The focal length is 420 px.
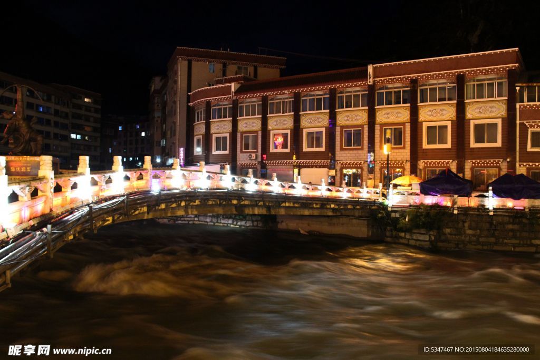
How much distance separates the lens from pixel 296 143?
1486 inches

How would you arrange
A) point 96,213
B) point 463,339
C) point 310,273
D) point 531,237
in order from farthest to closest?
1. point 531,237
2. point 310,273
3. point 96,213
4. point 463,339

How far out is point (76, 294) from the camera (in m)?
11.5

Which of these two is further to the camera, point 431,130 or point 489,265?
point 431,130

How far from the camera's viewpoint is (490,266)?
1820 cm

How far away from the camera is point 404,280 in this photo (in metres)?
16.3

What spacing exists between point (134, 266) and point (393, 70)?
86.5ft

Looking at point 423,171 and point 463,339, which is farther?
point 423,171

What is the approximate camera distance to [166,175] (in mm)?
19203

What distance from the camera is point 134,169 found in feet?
55.3

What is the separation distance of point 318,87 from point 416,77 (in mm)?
8024

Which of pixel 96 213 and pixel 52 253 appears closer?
pixel 52 253

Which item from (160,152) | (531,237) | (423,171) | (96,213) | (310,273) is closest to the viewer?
(96,213)

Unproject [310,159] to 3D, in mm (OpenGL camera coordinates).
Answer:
(3535, 1802, -37188)

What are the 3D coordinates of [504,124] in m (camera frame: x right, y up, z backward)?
(16.89, 3.99, -30.58)

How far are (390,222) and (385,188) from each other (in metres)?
7.49

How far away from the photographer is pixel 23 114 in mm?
15320

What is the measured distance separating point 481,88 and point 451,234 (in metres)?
14.2

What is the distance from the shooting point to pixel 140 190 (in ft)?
56.1

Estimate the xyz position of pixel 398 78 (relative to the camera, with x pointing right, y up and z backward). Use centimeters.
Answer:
(1023, 804, -3369)

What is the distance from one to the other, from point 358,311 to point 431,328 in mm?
2206

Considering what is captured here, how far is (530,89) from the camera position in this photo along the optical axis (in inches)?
1188

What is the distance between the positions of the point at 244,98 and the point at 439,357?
34.4 m
